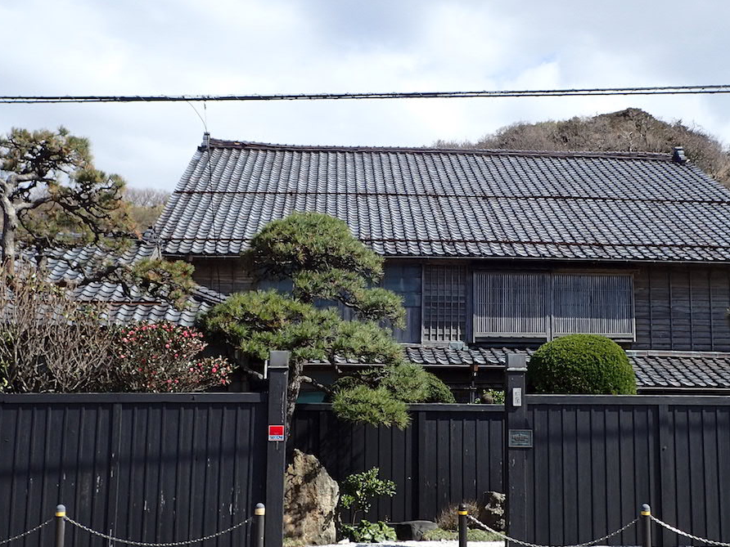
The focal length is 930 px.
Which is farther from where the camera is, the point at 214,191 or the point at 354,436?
the point at 214,191

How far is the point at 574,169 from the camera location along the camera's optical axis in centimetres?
2904

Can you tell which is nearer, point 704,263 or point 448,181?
point 704,263

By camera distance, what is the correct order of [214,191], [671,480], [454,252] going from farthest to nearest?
[214,191] → [454,252] → [671,480]

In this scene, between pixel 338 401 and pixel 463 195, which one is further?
pixel 463 195

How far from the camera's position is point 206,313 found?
13771 mm

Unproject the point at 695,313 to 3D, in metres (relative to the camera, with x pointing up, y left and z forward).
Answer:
(-0.96, -7.92, 22.02)

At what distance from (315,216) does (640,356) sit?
1029 centimetres

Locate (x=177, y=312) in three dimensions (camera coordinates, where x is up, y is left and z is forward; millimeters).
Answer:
(-708, 3384, 17220)

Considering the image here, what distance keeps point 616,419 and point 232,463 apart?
487cm

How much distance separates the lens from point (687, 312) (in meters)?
22.0

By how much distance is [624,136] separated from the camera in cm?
6451

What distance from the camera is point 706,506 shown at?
1168cm

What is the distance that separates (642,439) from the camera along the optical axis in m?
11.8

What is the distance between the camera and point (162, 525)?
11498mm

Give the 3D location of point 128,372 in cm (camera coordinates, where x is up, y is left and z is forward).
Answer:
(-135, 322, 1305)

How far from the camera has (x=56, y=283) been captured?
16475mm

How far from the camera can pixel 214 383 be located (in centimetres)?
1402

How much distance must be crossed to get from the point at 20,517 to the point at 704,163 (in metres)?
55.2

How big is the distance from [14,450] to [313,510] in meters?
4.29

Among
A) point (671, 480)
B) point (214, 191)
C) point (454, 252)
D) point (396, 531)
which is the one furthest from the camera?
point (214, 191)

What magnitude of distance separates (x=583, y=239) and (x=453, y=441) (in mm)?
9055

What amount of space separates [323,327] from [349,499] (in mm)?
3198
